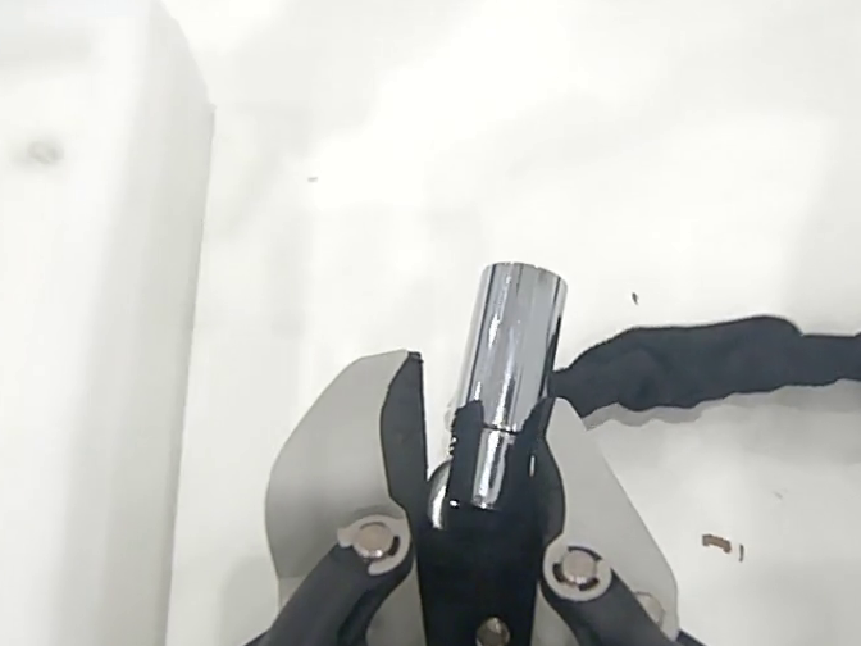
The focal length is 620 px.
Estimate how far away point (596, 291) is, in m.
0.189
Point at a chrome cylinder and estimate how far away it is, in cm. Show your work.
Position in the image: (519, 341)
Opposite edges: (478, 505), (529, 264)
Size in the image = √((529 − 478)² + (505 − 264)²) = 246 px
Actual size ≈ 5.0 cm
Distance = focal length × actual size / size in the image = 620 × 5.0 / 246 = 12.6 cm
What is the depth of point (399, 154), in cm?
20.4
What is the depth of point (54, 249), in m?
0.151
